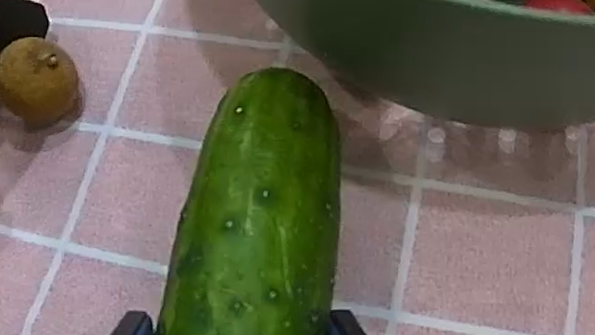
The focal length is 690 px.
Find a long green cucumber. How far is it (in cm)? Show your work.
Position in the image: (249, 280)
Edges: (167, 275), (332, 301)
Apparent size = sqrt((332 - 167)^2 + (301 - 275)^2) = 167 px
Physical size ≈ 3.2 cm
Depth = focal length * physical size / apparent size = 690 * 3.2 / 167 = 13.2 cm
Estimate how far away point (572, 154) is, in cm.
18.3
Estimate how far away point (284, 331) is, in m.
0.122
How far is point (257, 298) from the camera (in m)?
0.123
